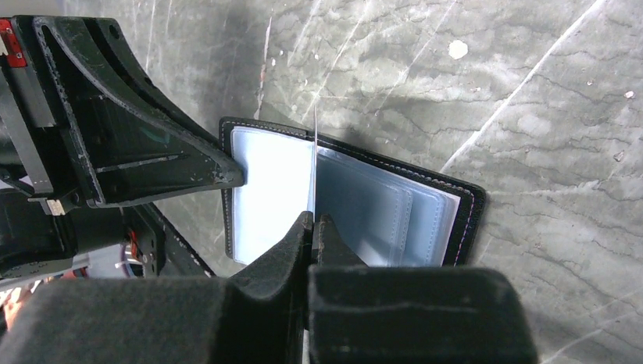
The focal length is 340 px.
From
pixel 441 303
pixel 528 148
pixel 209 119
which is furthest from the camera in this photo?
pixel 209 119

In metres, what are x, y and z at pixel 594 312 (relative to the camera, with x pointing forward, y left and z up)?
(0.111, -0.092, -0.044)

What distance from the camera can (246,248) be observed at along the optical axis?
0.760 feet

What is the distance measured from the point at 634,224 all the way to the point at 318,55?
0.147 meters

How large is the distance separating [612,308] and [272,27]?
20.3 cm

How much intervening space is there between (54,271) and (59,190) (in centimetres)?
24.3

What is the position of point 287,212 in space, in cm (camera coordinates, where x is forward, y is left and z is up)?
(19.9, 2.0, -1.8)

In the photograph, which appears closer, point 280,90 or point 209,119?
point 280,90

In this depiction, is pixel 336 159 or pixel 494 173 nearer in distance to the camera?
pixel 494 173

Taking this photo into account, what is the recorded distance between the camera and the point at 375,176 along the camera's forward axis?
0.521ft

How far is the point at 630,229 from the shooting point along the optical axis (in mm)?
101

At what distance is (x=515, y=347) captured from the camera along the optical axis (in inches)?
1.13

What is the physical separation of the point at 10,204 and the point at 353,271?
0.434m

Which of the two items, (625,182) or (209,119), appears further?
(209,119)

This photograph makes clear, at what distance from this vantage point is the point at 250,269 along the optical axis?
86mm

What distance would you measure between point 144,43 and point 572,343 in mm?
385

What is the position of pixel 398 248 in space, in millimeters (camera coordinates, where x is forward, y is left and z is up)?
(155, -35, -30)

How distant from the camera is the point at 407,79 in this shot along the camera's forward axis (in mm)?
144

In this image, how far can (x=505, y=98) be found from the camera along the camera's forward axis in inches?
4.69

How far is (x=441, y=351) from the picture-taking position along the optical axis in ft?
0.094

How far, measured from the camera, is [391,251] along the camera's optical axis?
0.158 meters

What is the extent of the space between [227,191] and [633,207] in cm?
20.3

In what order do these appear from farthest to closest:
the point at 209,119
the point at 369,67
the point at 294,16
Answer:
the point at 209,119 → the point at 294,16 → the point at 369,67
